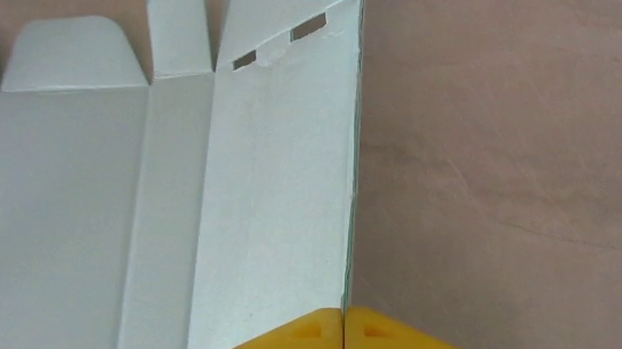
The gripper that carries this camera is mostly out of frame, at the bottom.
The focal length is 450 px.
How far forward of the tool tip is the paper box at (x=167, y=219), along the tool axis? -> Around 11.2 centimeters
Should you shift left or right to be lined up with the paper box at (x=167, y=219)? -> Left
